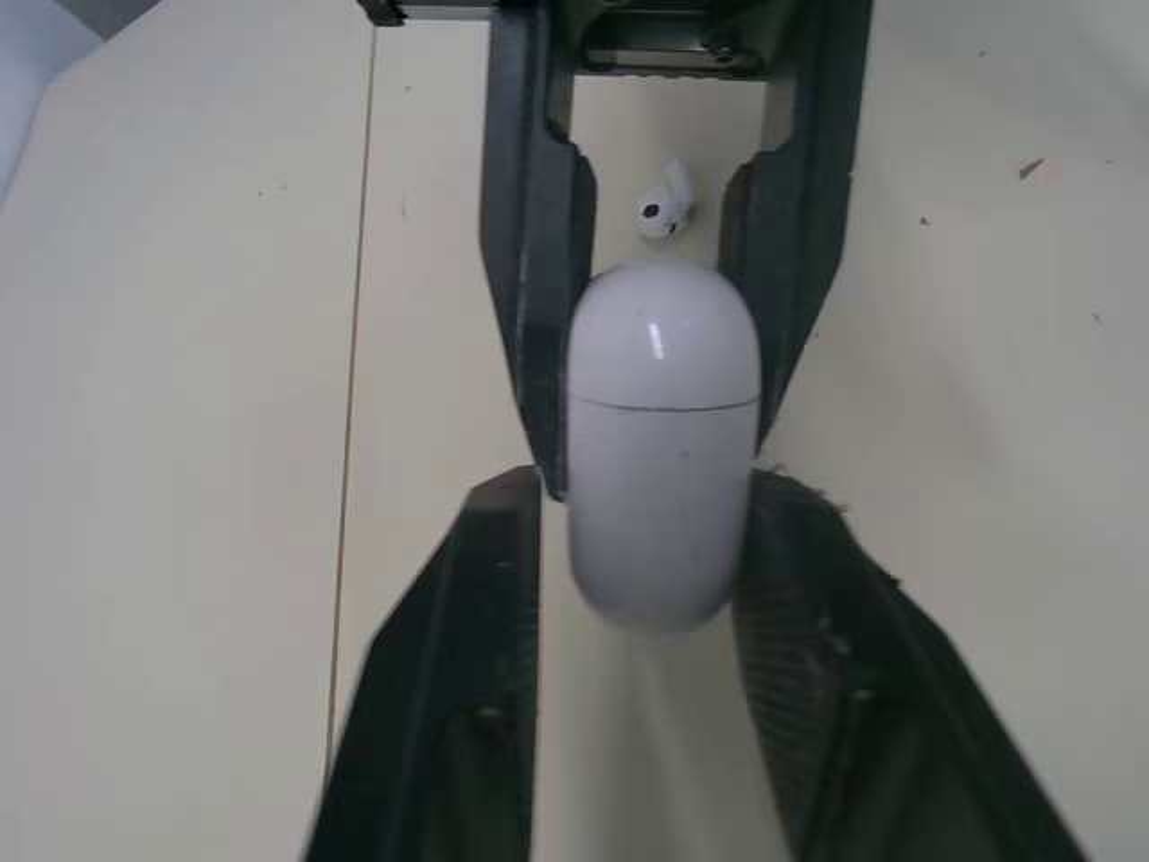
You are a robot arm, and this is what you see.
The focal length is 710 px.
<question>Could a parallel gripper set to 4 centimeters close around the white earbud case?</question>
<answer>Yes</answer>
<question>From end to end, how long is the white earbud case?</question>
<answer>4.3 centimeters</answer>
<question>How far away does the white earbud case sit from the point where this was shot?</question>
<answer>7.7 centimeters</answer>
